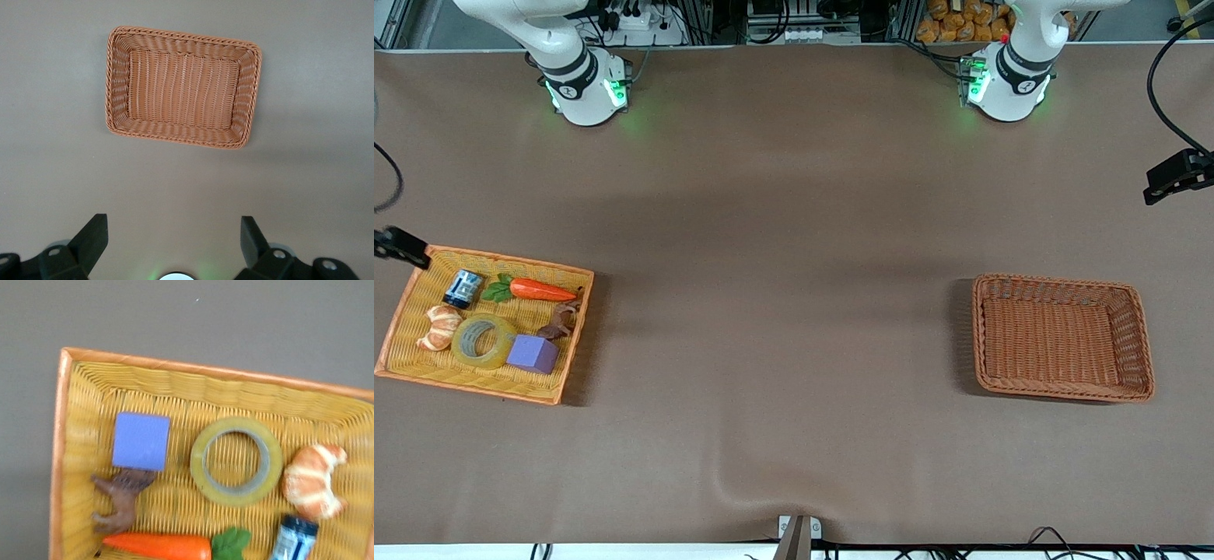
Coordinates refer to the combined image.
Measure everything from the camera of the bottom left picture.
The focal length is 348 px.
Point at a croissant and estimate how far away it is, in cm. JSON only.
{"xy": [315, 480], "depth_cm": 42.8}
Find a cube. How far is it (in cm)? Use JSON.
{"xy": [141, 441], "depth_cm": 39.3}
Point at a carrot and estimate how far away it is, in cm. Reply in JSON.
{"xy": [158, 549], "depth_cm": 44.4}
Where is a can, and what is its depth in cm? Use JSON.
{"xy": [292, 547], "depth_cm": 43.6}
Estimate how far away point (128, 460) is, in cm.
39.3
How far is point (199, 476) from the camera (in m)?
0.428
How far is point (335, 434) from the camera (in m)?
0.455
